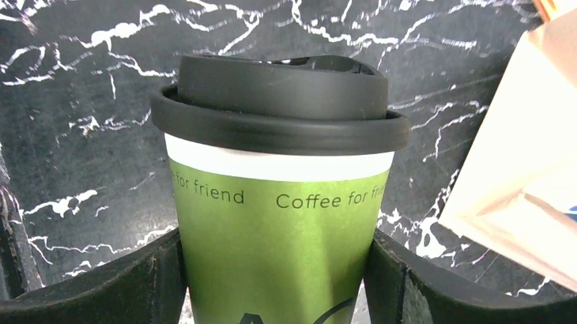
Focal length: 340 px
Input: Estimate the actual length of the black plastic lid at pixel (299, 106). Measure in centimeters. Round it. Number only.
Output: 7
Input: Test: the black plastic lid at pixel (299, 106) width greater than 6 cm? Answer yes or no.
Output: no
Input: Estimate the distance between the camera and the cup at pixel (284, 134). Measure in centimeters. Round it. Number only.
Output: 8
